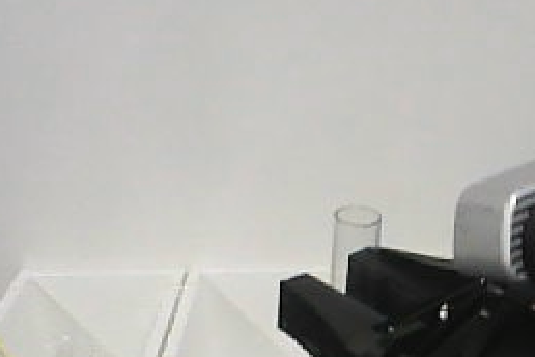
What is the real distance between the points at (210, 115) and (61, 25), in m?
0.147
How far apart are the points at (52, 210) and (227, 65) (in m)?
0.215
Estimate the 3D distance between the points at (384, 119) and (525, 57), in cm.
13.7
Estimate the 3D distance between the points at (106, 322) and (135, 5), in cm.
30.0
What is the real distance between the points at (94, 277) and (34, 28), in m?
0.231
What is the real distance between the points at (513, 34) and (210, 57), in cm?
26.6
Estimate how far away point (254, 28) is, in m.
0.883
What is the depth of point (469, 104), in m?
0.918
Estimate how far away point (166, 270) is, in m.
0.965
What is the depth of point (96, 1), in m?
0.875
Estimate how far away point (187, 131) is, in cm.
91.8
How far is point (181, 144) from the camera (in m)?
0.923
